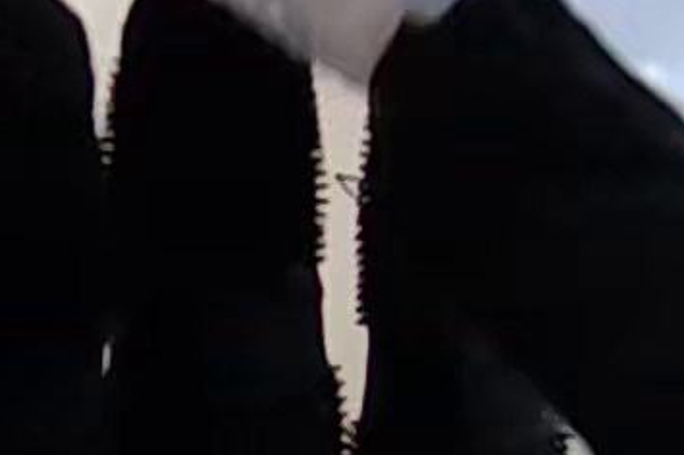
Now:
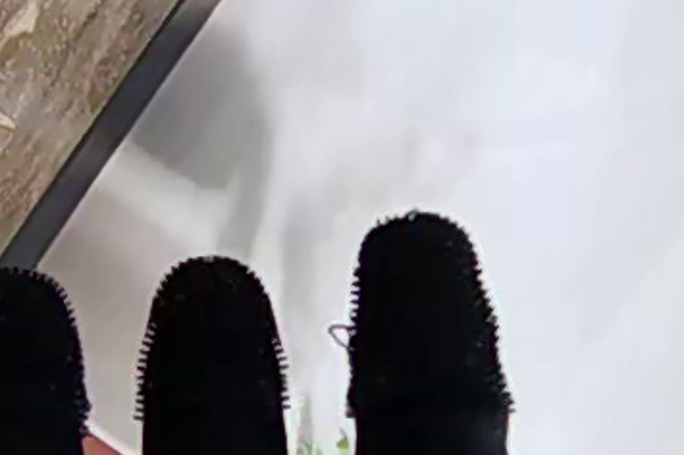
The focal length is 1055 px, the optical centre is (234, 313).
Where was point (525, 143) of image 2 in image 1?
out of view
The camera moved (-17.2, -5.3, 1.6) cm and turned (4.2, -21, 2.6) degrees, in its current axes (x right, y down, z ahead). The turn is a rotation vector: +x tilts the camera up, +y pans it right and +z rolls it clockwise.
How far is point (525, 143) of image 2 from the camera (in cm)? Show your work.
Match in image 1: out of view, so can't triangulate
Estimated depth ≈ 56.8 cm
